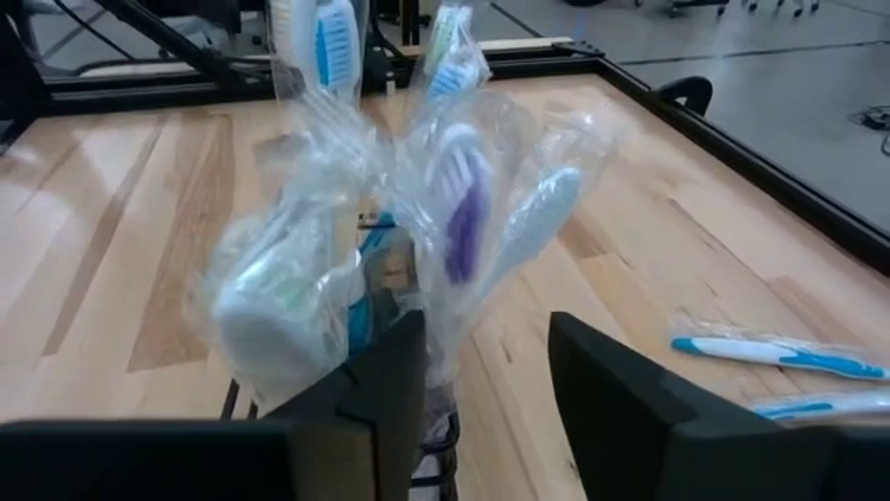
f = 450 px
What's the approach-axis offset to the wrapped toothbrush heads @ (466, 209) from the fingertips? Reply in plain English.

Estimated 10 mm.

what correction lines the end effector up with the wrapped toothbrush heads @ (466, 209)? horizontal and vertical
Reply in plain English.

Slide 6 mm to the left and 27 mm up.

